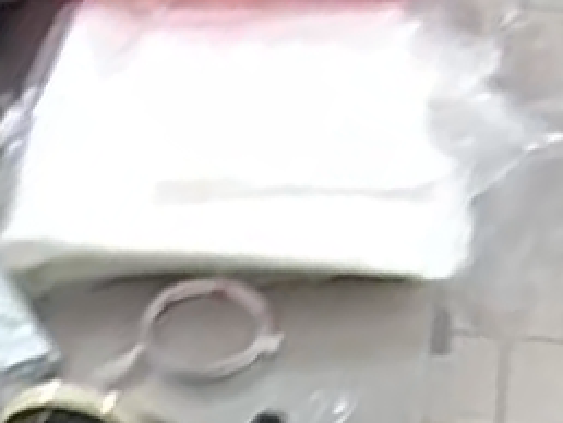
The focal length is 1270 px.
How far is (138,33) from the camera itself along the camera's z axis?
3.343 feet

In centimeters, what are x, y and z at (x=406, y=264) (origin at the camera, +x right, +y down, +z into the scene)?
(8.5, 3.6, 86.1)

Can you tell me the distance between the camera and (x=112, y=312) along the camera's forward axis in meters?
0.862

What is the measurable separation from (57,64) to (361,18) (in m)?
0.242

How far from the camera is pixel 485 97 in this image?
0.942 meters

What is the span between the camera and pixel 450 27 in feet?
3.386

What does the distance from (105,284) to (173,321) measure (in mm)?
66

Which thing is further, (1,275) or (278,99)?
(278,99)

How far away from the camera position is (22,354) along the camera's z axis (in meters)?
0.786

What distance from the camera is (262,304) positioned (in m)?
0.844

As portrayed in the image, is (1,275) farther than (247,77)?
No

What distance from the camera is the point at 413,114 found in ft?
2.999

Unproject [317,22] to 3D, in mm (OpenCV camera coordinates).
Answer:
(28, -147, 993)

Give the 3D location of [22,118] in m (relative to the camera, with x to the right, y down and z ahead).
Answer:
(-0.200, -0.072, 0.994)

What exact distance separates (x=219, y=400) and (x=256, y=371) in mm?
32

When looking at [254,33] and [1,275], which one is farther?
[254,33]

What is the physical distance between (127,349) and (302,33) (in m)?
0.299

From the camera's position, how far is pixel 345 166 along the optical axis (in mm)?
900

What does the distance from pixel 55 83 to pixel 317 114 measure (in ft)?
0.718

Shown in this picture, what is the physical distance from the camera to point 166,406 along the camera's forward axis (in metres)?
0.795

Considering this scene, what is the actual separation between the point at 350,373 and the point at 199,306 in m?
0.117
